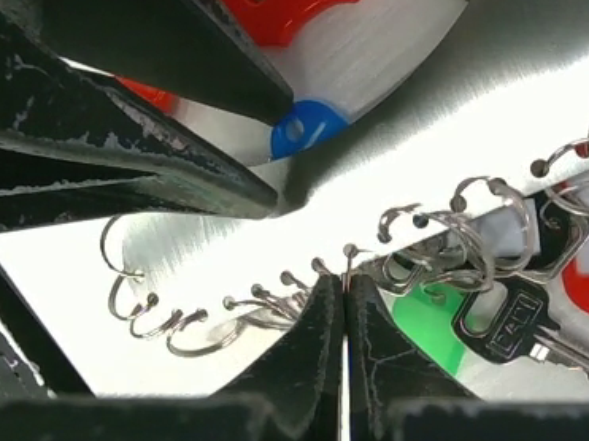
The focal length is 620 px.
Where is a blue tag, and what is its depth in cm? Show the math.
Location: (311, 122)
Opposite edges: (270, 140), (334, 110)
Size in the image = √((334 − 270)² + (140 − 110)²) = 71 px
Real size ≈ 2.0 cm
Depth = focal length × real size / size in the image = 620 × 2.0 / 71 = 17.5 cm
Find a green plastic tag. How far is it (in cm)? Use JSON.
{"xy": [424, 316], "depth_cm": 16.5}
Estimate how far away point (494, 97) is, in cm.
13.7
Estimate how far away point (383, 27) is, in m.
0.154
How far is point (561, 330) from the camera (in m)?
0.157
